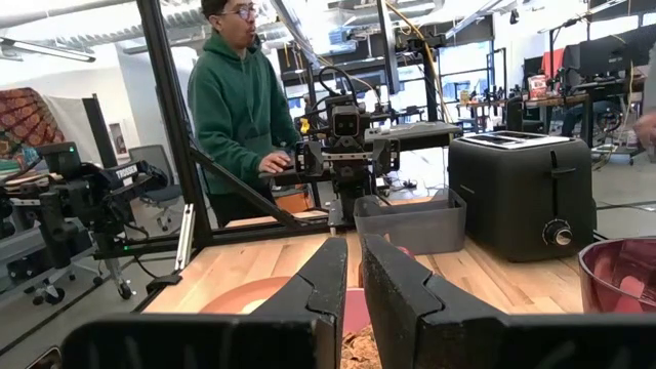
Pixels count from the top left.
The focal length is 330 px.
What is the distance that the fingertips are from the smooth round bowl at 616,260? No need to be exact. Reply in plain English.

The smooth round bowl at 616,260 lies roughly 35 cm from the fingertips.

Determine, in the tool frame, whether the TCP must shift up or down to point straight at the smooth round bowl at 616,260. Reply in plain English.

To aim directly at the smooth round bowl at 616,260, the end effector must shift, in its own frame, down.

